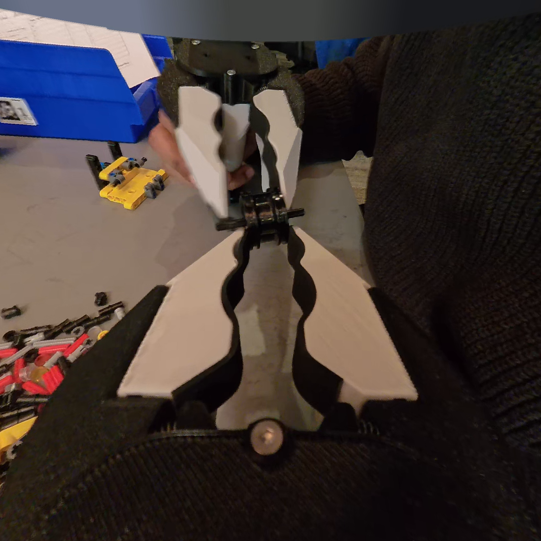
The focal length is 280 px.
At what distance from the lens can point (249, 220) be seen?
5.24 inches

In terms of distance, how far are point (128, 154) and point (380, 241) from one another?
0.31 meters

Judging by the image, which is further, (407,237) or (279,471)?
(407,237)

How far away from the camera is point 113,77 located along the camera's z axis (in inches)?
11.47

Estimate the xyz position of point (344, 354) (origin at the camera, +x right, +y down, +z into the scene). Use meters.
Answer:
(0.019, 0.021, 0.073)

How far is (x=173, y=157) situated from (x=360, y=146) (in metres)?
0.27

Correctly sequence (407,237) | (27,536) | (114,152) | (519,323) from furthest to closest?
(114,152) → (407,237) → (519,323) → (27,536)

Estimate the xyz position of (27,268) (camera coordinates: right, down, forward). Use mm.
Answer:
(-188, -3, 220)

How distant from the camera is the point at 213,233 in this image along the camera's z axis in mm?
264

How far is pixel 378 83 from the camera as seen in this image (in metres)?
0.31

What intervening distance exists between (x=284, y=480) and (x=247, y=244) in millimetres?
92

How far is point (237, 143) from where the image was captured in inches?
8.58

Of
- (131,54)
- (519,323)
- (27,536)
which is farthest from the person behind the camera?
(131,54)

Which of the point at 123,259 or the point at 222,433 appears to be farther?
the point at 123,259

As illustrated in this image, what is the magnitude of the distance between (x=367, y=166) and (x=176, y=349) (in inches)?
24.96

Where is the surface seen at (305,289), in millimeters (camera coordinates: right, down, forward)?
(12, 6, 101)

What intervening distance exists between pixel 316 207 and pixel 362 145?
0.14m

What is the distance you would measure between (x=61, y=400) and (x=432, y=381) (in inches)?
3.28

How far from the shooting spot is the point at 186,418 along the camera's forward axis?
6.0cm

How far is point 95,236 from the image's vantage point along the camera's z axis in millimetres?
248

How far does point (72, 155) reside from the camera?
0.33 meters

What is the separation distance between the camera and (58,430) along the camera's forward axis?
58 millimetres

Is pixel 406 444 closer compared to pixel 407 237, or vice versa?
pixel 406 444
